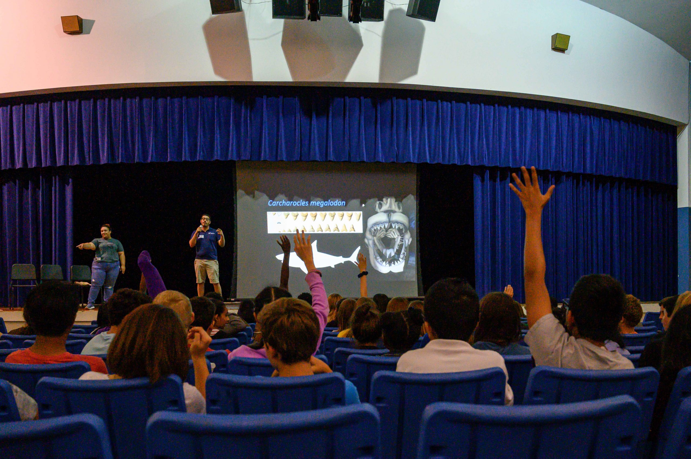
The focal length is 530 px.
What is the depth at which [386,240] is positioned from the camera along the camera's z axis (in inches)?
367

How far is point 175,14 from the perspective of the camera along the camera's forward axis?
25.9 feet

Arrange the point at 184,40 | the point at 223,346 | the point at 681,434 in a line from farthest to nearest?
the point at 184,40
the point at 223,346
the point at 681,434

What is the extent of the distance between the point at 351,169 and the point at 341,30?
237 centimetres

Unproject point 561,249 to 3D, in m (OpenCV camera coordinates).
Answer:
(3.91, 0.36, 9.69)

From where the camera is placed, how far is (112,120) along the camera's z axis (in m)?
8.49

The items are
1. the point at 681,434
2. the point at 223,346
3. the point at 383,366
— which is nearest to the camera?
the point at 681,434

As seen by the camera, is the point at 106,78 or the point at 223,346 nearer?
the point at 223,346

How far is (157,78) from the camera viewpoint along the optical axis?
7957 mm

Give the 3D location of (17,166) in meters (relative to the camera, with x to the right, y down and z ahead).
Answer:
(-5.30, -1.01, 8.65)

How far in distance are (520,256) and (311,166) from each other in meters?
4.03

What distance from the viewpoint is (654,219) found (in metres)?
10.7

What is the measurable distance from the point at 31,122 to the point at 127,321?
869cm

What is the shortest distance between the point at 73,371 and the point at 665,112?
35.7ft

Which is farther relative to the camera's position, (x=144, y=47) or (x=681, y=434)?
(x=144, y=47)

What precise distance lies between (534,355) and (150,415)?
117 centimetres

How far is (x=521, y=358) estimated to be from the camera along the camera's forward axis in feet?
6.79

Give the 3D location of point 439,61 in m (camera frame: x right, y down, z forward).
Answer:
(1.45, -2.58, 8.23)

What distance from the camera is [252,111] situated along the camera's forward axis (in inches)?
336

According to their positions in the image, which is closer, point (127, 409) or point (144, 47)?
point (127, 409)

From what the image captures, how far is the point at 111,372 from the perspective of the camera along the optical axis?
1.59 meters

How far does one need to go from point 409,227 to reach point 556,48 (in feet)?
12.4

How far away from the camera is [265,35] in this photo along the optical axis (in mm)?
7918
